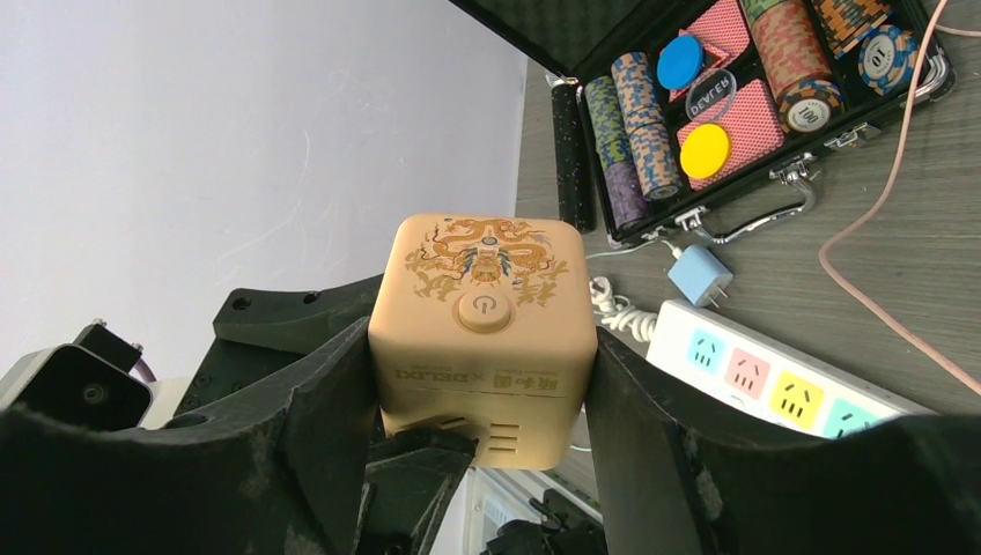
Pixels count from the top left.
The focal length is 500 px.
end effector tip to the white USB socket block located at (758, 375) distance: 34.2 cm
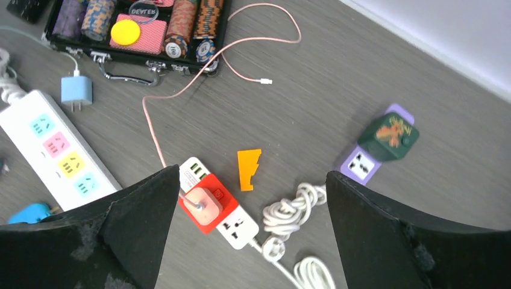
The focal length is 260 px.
end effector tip to the blue plug located at (36, 212) distance: 43.5 cm
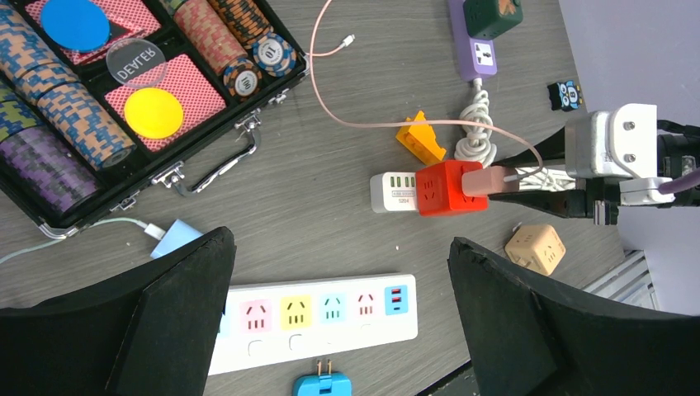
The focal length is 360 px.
end effector tip to the white power strip located at (290, 321) distance: 25.4 cm
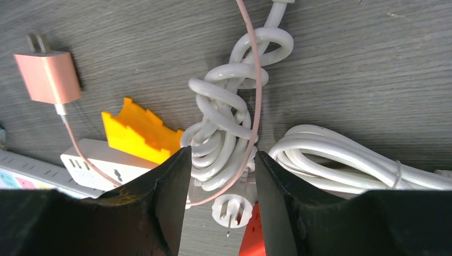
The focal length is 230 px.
end effector tip to the white power strip located at (120, 165) distance: 13.0 cm
